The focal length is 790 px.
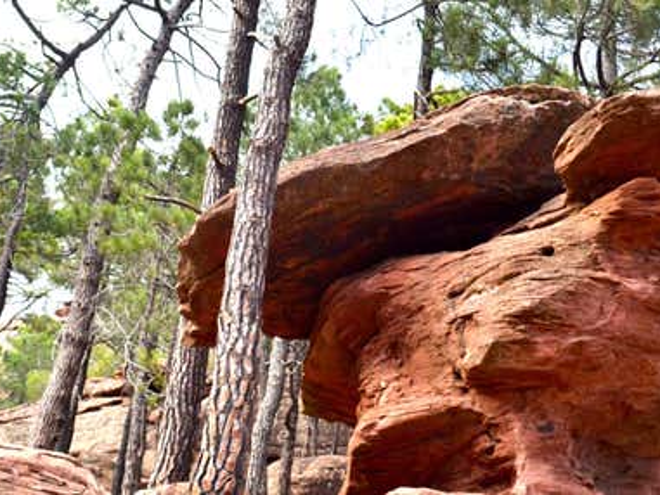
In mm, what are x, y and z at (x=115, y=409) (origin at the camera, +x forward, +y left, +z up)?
(20831, 5671, -4276)

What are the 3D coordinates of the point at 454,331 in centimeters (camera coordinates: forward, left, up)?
(574, -91, -61)

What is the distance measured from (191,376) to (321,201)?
2572 millimetres

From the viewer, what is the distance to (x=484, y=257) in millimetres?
5957

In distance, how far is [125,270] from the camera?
1134cm

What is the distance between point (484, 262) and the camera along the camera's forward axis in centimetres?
589

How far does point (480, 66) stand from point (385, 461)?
7.36 m

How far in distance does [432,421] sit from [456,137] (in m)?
2.33

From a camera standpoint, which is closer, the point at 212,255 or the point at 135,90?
the point at 212,255

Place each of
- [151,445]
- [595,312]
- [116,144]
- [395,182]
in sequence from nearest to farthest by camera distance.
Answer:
[595,312]
[395,182]
[116,144]
[151,445]

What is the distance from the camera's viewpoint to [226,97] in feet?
28.6

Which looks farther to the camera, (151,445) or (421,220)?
(151,445)

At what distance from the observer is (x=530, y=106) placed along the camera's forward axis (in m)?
6.53

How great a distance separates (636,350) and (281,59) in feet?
13.8

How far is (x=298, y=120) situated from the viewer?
1591 cm

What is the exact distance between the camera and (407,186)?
6.63 meters

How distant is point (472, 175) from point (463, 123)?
439 millimetres

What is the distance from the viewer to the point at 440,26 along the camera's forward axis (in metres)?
11.7

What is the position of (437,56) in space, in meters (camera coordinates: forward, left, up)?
(11.82, -1.61, 2.87)

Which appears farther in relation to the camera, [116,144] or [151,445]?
[151,445]

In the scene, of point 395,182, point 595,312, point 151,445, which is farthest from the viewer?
point 151,445

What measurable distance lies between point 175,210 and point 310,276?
3760 mm

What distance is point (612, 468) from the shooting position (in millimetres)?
5295
